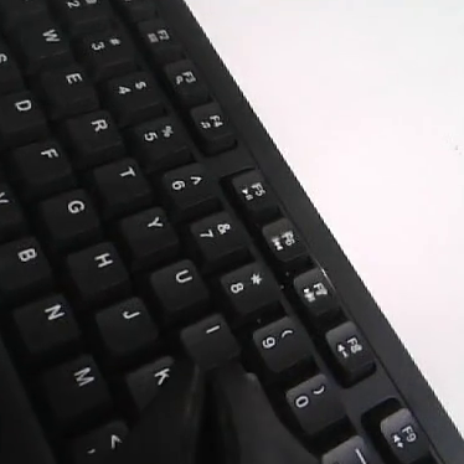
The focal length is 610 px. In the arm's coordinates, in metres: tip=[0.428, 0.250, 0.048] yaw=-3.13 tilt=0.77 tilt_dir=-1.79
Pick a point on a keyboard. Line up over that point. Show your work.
Keyboard: pixel (55, 207)
Where the gripper would land: (164, 460)
Gap right in the picture ≈ -0.034 m
Gap up in the picture ≈ 0.070 m
Picture right, in the arm's axes = (cos(yaw), sin(yaw)) = (cos(-3.13), sin(-3.13)) = (-1.000, -0.012)
Picture up, in the arm's axes = (-sin(yaw), cos(yaw)) = (0.012, -1.000)
Move = gap right · picture right + gap up · picture up = -0.034 · (-1.000, -0.012) + 0.070 · (0.012, -1.000) = (0.035, -0.070) m
New position = tip + move = (0.428, 0.250) + (0.035, -0.070) = (0.463, 0.180) m
Distance to move = √(0.035² + (-0.070)²) = 0.078 m
Lined up before the move (within 0.02 m)? 0.078 ≥ 0.02, so no
